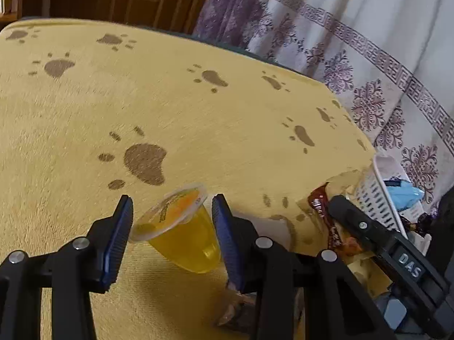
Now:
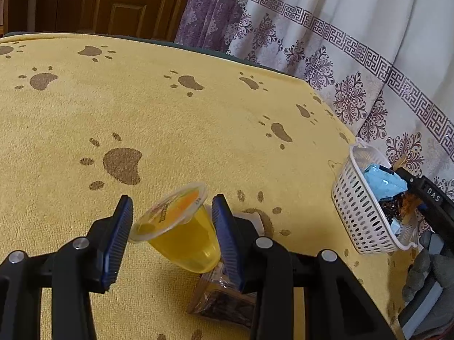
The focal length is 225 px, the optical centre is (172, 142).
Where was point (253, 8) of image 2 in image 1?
[274, 7]
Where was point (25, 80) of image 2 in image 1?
[39, 66]
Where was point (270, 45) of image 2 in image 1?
[289, 46]
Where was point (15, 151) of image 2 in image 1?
[26, 142]
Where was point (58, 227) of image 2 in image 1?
[73, 229]
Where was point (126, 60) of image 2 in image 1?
[148, 51]
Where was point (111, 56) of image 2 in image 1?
[131, 46]
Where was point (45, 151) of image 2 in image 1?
[60, 143]
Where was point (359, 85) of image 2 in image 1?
[379, 92]
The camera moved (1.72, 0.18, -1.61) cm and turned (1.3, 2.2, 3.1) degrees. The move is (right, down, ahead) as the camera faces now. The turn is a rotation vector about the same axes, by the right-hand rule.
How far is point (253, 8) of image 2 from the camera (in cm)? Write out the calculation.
Same point in image 1: (274, 7)
Lens distortion: too large to triangulate
Depth by eye ~ 60.5 cm
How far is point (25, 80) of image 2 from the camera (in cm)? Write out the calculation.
Same point in image 1: (39, 66)
Lens distortion: too large to triangulate
Depth by eye ~ 25.3 cm
